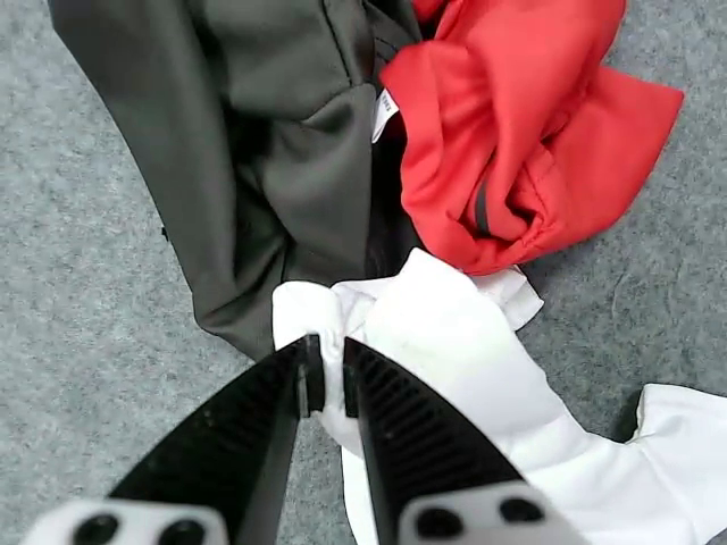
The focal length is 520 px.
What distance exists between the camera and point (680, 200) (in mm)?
249

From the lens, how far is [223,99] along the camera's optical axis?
0.210m

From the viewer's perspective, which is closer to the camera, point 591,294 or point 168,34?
point 168,34

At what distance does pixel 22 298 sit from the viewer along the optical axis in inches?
10.02

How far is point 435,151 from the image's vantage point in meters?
0.166

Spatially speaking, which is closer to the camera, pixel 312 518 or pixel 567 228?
pixel 567 228

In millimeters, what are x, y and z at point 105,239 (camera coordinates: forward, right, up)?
(252, -118, 13)

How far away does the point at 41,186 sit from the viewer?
0.822 feet

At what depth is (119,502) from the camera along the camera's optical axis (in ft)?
0.252

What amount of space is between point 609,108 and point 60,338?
27.8cm

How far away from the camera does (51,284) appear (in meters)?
0.254

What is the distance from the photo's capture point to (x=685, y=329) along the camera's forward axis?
256mm

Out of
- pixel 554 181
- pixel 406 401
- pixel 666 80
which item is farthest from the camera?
pixel 666 80

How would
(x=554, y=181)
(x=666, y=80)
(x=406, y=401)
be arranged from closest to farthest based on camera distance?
(x=406, y=401) < (x=554, y=181) < (x=666, y=80)

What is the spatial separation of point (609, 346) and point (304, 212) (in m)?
0.168

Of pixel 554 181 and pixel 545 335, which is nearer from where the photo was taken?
pixel 554 181

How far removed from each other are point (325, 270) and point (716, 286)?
19.2 centimetres

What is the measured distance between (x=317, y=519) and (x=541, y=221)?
0.190m

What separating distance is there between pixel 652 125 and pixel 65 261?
0.914ft

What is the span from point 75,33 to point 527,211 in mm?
198

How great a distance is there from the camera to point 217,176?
21.0cm

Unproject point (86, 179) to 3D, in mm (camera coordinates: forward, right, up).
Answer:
(250, -126, 41)

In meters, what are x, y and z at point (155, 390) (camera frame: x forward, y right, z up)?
(0.260, -0.097, -0.062)
